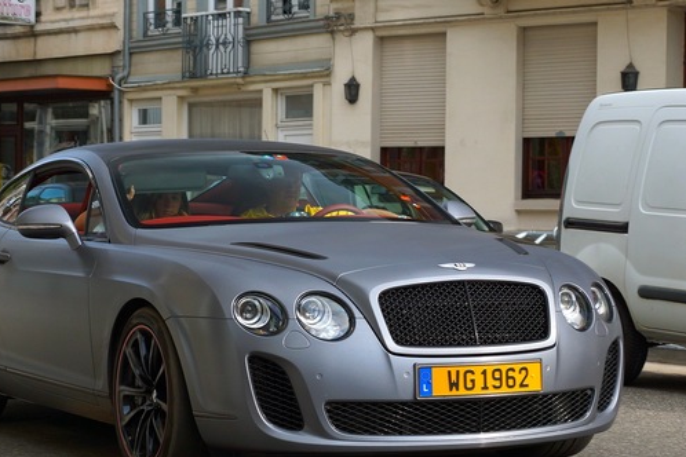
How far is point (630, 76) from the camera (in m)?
25.375
